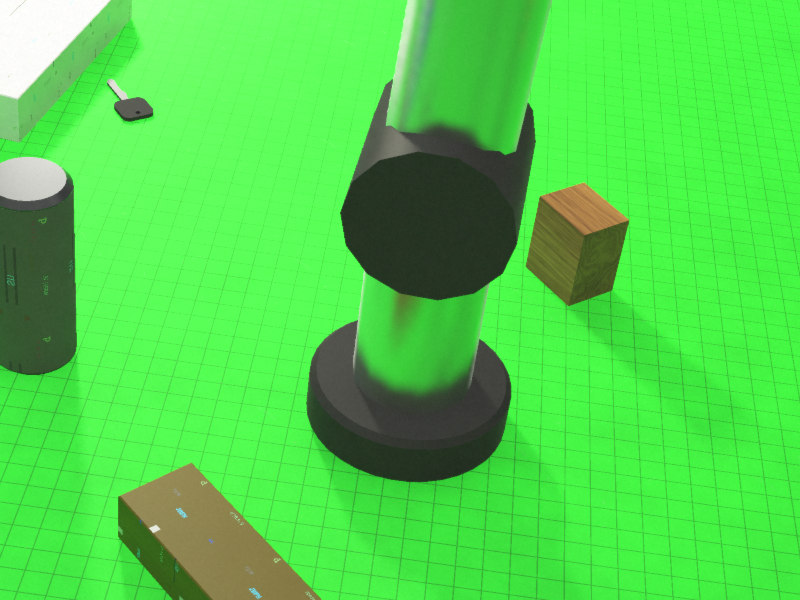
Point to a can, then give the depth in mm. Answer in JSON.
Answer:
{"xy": [36, 266], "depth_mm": 945}

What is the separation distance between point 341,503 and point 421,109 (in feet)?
0.820

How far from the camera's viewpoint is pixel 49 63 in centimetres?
121.7

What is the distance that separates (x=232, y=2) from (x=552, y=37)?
28.4 centimetres

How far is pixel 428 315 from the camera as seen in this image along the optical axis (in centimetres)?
91.4

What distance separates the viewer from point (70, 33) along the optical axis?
1.255 meters

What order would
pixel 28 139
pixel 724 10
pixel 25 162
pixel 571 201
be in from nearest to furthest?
pixel 25 162 < pixel 571 201 < pixel 28 139 < pixel 724 10

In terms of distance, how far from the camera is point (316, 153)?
4.043 feet

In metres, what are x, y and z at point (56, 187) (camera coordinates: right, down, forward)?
(-0.200, -0.066, 0.933)

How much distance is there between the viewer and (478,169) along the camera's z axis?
0.831 metres

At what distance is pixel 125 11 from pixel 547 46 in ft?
1.199

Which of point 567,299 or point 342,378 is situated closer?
point 342,378

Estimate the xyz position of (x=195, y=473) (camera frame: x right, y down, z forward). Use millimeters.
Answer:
(-116, 98, 904)

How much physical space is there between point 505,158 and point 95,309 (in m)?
0.337

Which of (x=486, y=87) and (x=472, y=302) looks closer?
(x=486, y=87)

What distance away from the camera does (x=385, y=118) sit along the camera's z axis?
881 mm

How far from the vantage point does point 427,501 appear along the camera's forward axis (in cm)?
95.5

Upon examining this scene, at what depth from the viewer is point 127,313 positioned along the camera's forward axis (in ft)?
3.475
